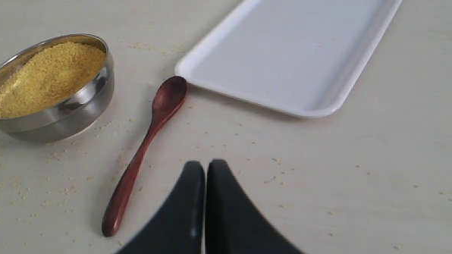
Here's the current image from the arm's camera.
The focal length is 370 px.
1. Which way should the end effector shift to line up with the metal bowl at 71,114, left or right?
left
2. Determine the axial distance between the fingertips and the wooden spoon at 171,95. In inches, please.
10.9 in
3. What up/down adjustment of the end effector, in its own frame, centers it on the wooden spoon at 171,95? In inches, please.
down by 3.1 in
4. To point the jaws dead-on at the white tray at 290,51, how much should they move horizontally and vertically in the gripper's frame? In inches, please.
right by 3.9 in; down by 1.6 in
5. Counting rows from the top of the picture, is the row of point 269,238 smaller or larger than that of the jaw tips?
larger
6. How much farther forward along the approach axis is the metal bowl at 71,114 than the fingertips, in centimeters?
22.6 cm
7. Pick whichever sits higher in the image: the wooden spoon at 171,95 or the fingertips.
the wooden spoon at 171,95
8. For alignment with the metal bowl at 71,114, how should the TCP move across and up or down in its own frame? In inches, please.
left by 5.0 in; down by 3.1 in
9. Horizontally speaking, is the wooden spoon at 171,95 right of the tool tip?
no
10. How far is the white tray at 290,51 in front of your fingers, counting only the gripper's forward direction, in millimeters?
317 mm
